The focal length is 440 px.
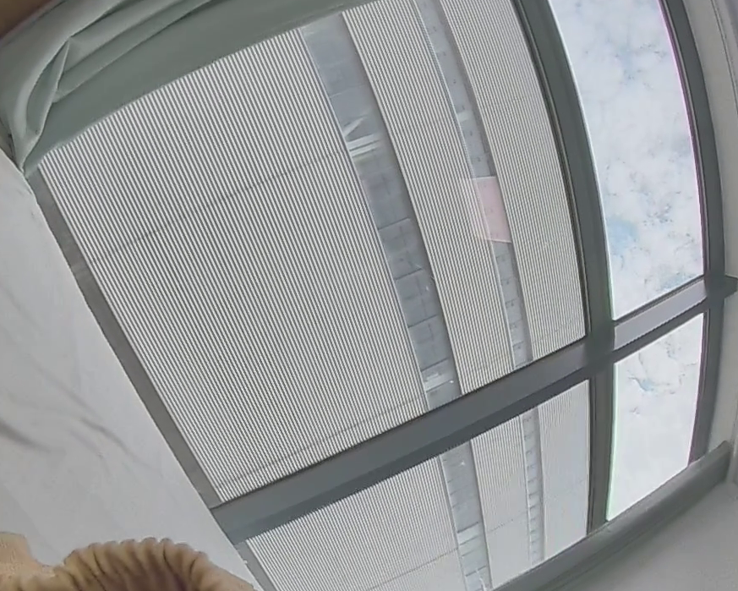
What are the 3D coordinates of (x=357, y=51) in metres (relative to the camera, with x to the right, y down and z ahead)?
(-0.011, -0.701, 1.232)

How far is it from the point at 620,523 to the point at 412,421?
1362mm

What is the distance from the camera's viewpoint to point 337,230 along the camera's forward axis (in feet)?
4.32

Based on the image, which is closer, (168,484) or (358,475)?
(168,484)

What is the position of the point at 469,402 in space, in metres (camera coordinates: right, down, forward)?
(0.378, 0.380, 1.594)

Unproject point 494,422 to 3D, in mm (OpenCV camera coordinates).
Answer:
(465, 436, 1542)

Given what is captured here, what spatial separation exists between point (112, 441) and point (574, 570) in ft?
6.91

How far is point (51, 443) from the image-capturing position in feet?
1.68

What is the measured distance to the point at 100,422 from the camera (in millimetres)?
722

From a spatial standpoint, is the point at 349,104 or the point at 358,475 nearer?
the point at 349,104

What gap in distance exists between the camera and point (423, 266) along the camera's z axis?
145.2 centimetres

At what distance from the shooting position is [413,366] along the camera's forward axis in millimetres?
1527

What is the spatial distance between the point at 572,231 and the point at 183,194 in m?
1.38

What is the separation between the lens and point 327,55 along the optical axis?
1201mm

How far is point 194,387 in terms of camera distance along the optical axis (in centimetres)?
122.4

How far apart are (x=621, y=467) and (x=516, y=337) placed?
102.2cm

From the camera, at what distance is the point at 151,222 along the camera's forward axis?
1.09m

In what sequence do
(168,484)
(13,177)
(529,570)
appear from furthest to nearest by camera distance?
(529,570) > (168,484) > (13,177)

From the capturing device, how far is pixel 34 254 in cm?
75.1

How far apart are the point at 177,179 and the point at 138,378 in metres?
0.58

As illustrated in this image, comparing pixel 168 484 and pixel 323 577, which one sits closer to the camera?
pixel 168 484

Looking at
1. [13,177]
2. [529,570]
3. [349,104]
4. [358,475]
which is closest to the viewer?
[13,177]

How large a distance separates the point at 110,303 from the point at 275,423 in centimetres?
64.4
